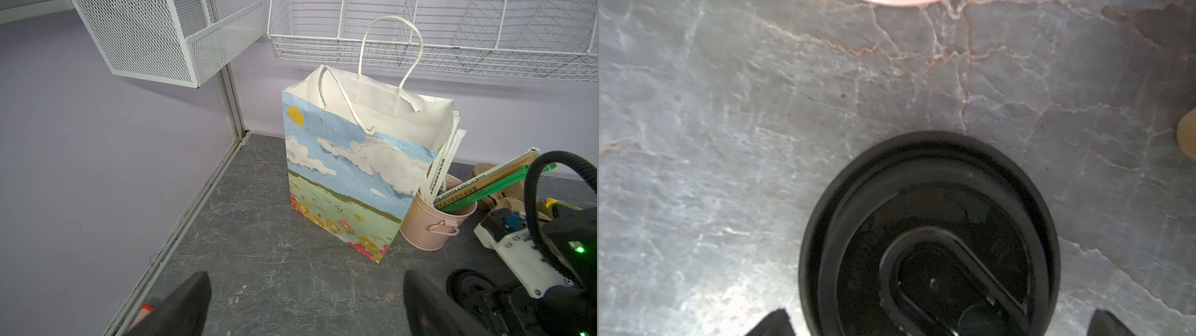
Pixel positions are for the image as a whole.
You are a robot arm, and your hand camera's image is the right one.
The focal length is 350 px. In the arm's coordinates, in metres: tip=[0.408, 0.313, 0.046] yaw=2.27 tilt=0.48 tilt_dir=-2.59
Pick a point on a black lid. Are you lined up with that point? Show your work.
Black lid: at (928, 271)
Spot straight below the gripper: (931, 305)
Offset right in the image ≈ -0.002 m
Offset up in the image ≈ 0.011 m
Image right, in the arm's axes = (cos(yaw), sin(yaw)) = (cos(2.27), sin(2.27)) = (-0.644, 0.765)
Image up, in the arm's axes = (-sin(yaw), cos(yaw)) = (-0.765, -0.644)
Move = offset right × image right + offset up × image up = -0.002 × (-0.644, 0.765) + 0.011 × (-0.765, -0.644) = (-0.007, -0.009) m
Goal = tip + move = (0.408, 0.313) + (-0.007, -0.009) = (0.401, 0.304) m
Distance to move = √((-0.007)² + (-0.009)²) = 0.011 m
Lined up (within 0.02 m)? 0.011 < 0.02, so yes
